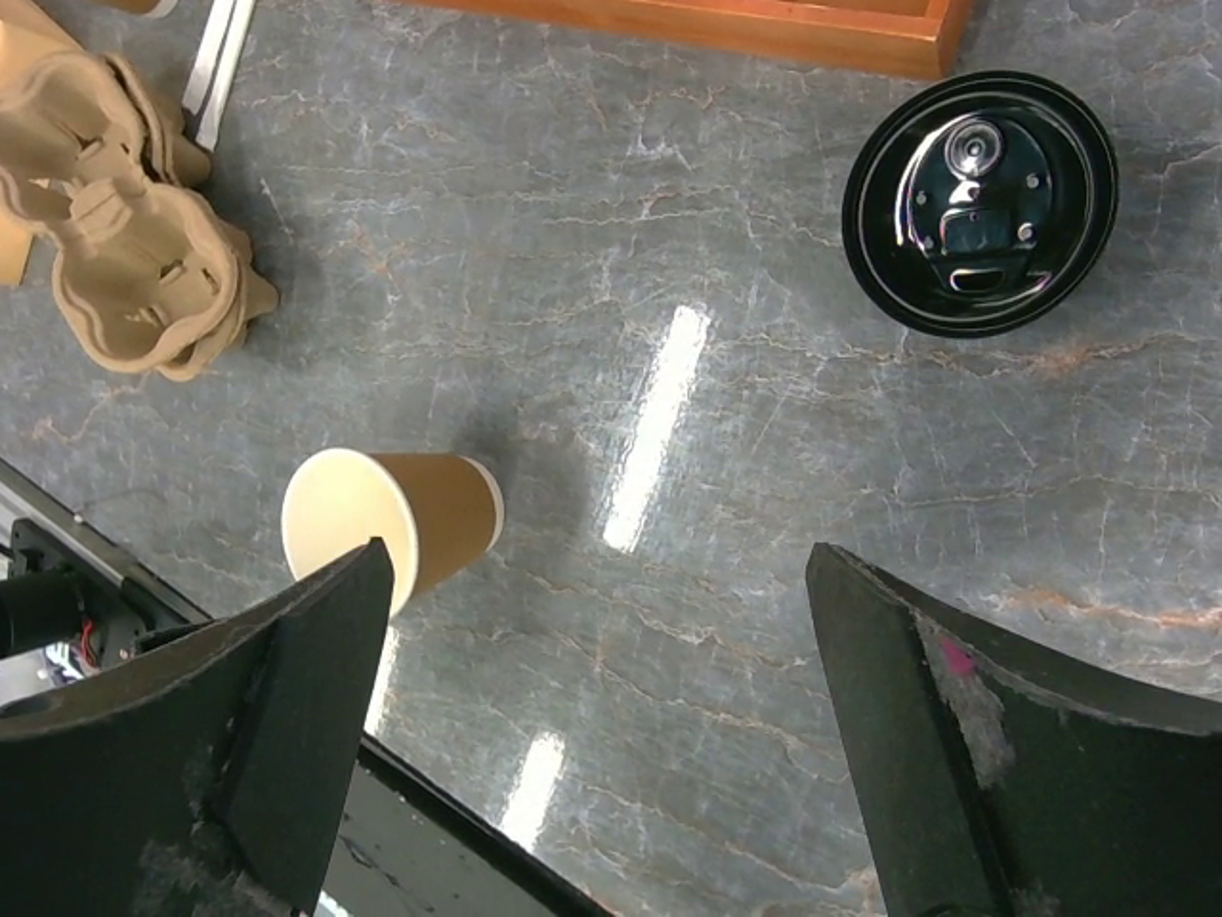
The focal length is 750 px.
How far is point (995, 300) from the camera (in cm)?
27.2
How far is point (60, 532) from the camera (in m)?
0.640
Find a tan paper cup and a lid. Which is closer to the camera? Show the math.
Tan paper cup: at (434, 507), depth ≈ 36.0 cm
Lid: at (982, 190), depth ≈ 27.1 cm
Comparison: 27.1 < 36.0
Answer: lid
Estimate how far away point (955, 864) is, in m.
0.089
